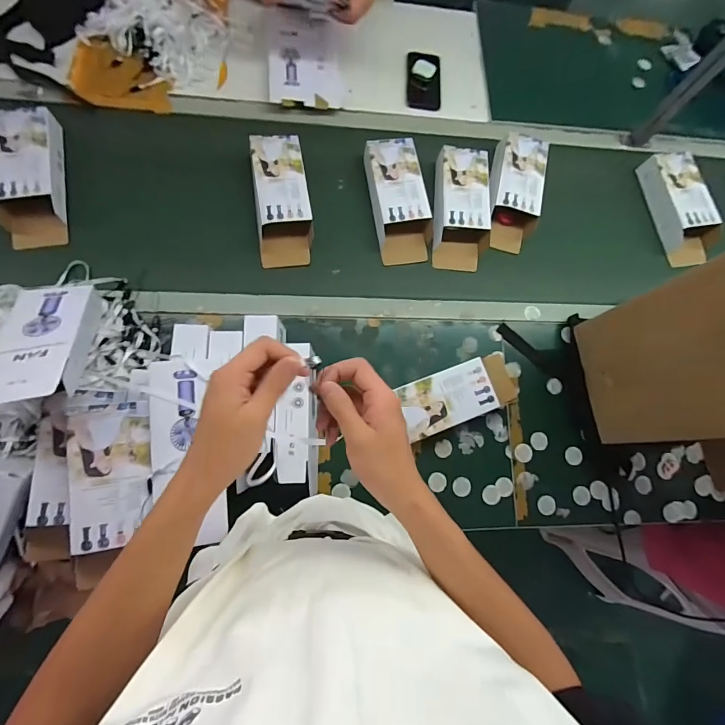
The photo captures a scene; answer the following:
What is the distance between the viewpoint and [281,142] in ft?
2.44

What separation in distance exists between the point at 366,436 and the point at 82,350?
1.565 feet

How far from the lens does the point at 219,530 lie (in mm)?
507

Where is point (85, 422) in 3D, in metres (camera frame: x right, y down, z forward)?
(-0.362, 0.079, 0.501)

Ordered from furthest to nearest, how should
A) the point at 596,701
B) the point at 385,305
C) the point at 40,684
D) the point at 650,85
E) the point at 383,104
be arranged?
the point at 596,701, the point at 650,85, the point at 383,104, the point at 385,305, the point at 40,684

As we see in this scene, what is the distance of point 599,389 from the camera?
25.97 inches

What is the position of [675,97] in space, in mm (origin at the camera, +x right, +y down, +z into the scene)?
(634, -538, 776)

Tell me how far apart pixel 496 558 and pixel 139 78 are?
174.0 centimetres

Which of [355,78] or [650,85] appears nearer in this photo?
[355,78]

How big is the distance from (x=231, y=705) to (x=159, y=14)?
1120mm

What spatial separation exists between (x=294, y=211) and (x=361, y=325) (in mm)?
249

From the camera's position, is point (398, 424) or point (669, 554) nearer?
point (398, 424)

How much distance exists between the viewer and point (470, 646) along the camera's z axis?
27.8 cm

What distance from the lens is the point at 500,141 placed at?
0.82m

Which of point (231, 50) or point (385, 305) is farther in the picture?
point (231, 50)

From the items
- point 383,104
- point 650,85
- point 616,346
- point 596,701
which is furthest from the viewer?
point 596,701

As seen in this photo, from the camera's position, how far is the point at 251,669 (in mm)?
236

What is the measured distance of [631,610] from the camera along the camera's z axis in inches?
50.06

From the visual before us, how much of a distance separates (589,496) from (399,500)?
58.4 centimetres

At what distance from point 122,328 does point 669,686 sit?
1.85m

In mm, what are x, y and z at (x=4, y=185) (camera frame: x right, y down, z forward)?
(-620, -307, 663)

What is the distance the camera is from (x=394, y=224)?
29.49 inches

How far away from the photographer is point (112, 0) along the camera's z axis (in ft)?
2.56
